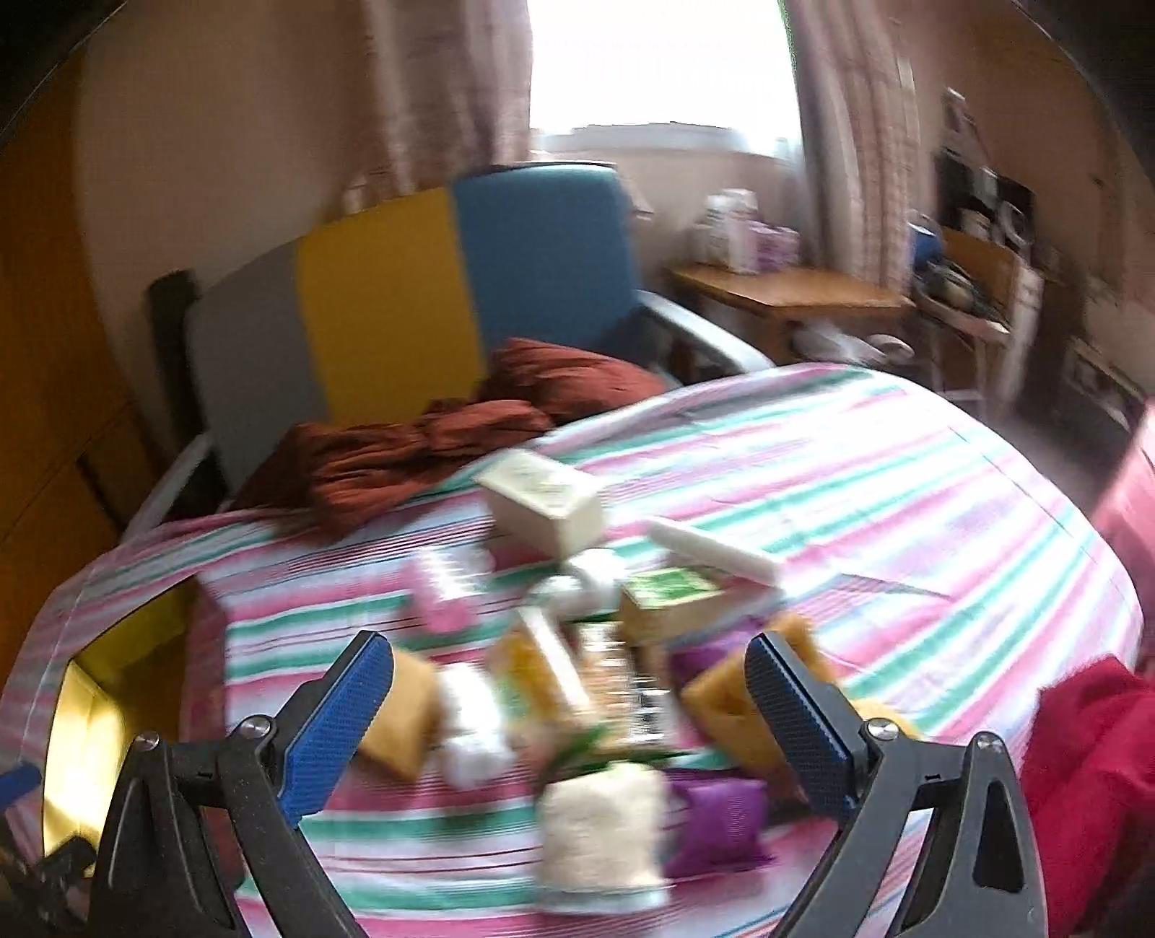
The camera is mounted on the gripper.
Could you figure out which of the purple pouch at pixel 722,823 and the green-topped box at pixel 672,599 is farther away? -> green-topped box
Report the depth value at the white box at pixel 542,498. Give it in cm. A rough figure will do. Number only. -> 33
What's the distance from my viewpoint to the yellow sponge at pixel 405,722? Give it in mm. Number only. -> 211
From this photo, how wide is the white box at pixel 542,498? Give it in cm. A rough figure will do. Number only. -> 7
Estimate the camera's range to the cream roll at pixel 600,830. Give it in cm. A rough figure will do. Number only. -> 15
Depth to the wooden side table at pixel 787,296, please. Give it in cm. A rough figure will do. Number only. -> 82
